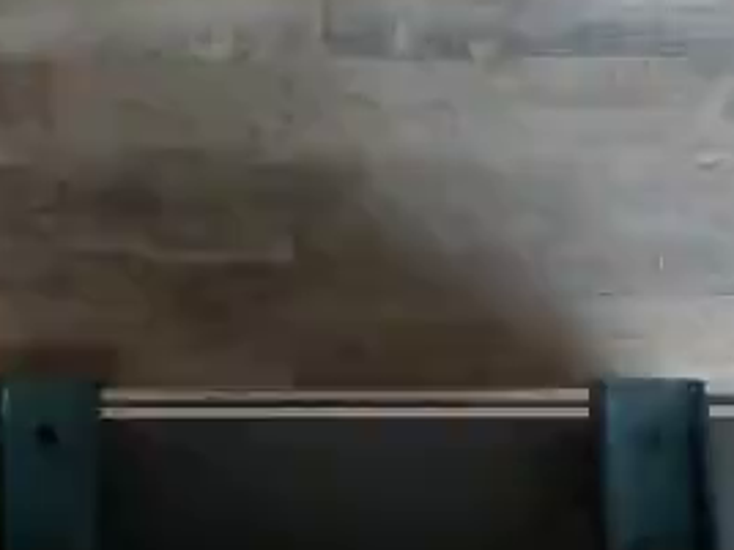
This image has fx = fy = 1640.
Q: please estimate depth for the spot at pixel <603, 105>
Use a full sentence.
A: From the viewpoint of this photo, the spot at pixel <603, 105> is 1004 mm away.
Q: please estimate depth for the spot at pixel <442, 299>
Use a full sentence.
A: From the viewpoint of this photo, the spot at pixel <442, 299> is 1005 mm away.
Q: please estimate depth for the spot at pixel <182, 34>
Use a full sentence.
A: From the viewpoint of this photo, the spot at pixel <182, 34> is 989 mm away.
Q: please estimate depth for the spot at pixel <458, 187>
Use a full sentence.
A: From the viewpoint of this photo, the spot at pixel <458, 187> is 1002 mm away.
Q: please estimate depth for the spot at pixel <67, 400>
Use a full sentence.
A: From the viewpoint of this photo, the spot at pixel <67, 400> is 646 mm away.
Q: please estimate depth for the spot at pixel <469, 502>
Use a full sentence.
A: From the viewpoint of this photo, the spot at pixel <469, 502> is 680 mm away.
